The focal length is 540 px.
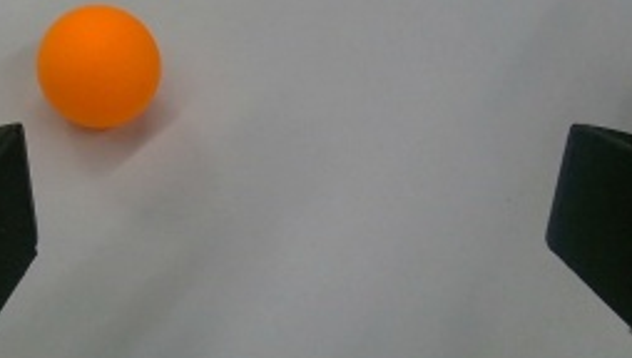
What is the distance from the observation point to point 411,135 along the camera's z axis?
0.723 ft

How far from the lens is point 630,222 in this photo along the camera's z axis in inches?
3.45

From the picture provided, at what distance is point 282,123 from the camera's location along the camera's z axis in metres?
0.20

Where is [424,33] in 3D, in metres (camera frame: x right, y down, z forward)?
(0.048, -0.066, 0.249)

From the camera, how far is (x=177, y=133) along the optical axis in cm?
19.0

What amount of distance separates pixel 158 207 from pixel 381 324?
0.267 ft

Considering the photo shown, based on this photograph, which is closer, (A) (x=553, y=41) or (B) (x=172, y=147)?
(B) (x=172, y=147)

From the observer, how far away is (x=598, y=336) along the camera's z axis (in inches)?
8.00

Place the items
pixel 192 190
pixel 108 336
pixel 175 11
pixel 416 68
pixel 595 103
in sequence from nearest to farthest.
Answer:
pixel 108 336 → pixel 192 190 → pixel 175 11 → pixel 416 68 → pixel 595 103

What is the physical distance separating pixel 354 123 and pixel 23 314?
0.440 feet

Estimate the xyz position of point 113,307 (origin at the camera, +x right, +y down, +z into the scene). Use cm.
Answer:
(-6.1, 3.8, 15.7)

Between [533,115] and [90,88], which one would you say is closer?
[90,88]

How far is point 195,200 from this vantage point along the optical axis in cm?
18.0

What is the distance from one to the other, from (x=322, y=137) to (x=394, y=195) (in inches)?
1.32

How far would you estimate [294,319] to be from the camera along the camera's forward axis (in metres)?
0.17

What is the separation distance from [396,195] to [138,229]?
0.308ft

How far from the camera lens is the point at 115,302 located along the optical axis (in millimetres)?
158

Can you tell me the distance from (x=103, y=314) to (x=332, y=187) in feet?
0.29

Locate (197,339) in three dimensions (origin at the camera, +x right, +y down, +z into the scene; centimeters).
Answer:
(-3.5, 4.8, 16.1)

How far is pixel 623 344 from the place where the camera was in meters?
0.20

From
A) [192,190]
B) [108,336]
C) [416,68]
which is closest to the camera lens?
[108,336]

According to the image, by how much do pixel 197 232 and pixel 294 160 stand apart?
4.6 cm

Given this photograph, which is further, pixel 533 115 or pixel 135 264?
pixel 533 115
